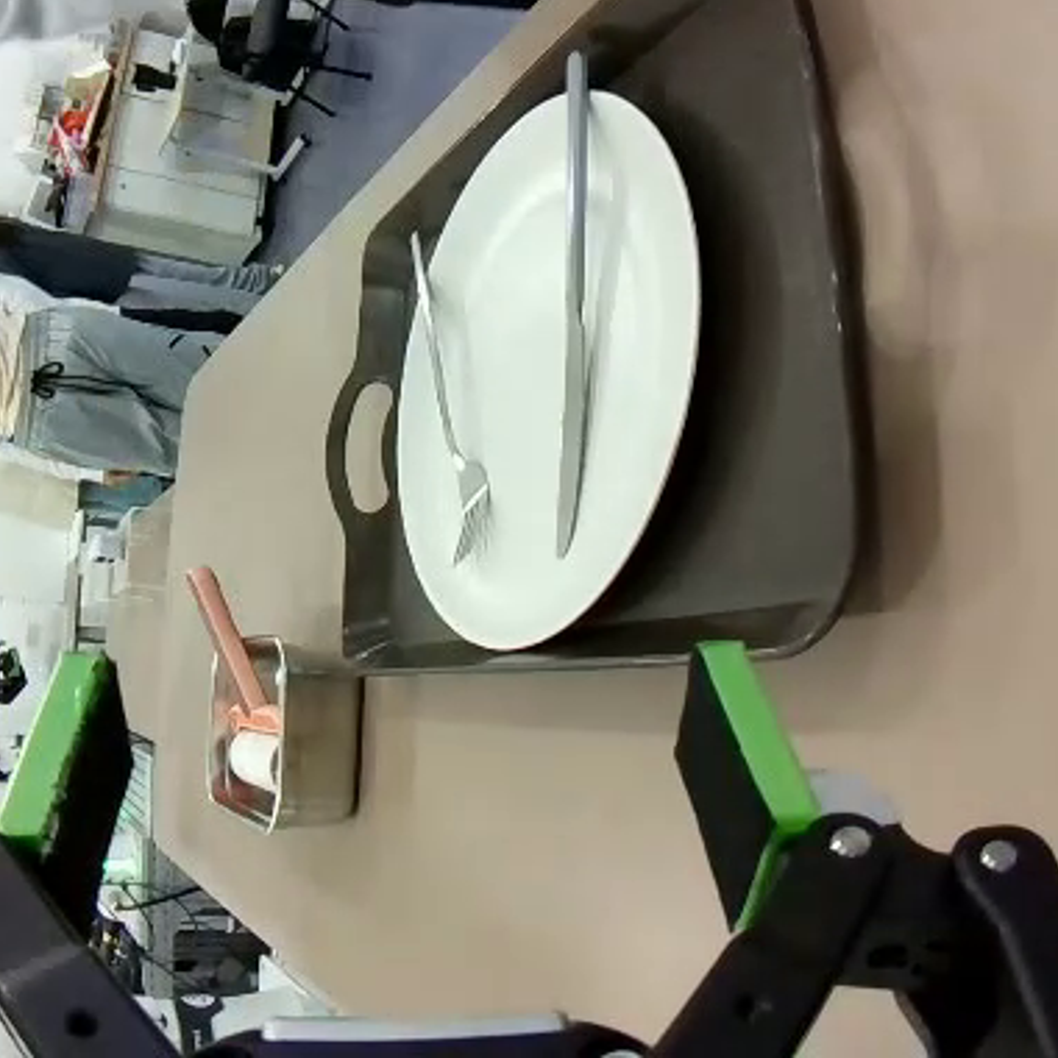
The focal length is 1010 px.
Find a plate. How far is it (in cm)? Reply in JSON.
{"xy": [633, 279], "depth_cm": 39.9}
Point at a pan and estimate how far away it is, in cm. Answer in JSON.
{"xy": [285, 747], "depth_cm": 58.0}
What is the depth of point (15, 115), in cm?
492.3
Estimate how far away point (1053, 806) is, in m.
0.211
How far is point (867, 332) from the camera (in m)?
0.304
